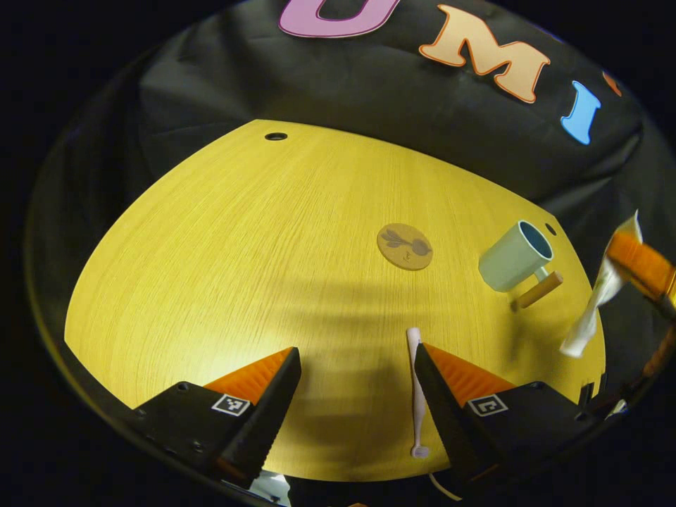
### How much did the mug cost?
I can't tell the mug's price from the photo.

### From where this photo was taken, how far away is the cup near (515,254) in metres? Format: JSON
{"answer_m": 0.217}

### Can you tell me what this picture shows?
A gripper with orange-lined fingers is over a yellowish wooden table holding a mug, a round coaster and a slender pale stick, with colorful letters on a dark backdrop behind.

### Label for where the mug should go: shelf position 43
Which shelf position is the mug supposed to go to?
Shelf position 43

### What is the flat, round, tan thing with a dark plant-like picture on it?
It looks like a coaster.

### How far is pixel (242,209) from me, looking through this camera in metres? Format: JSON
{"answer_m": 0.250}

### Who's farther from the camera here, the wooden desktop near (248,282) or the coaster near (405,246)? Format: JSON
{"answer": "coaster"}

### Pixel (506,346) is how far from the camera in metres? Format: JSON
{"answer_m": 0.193}

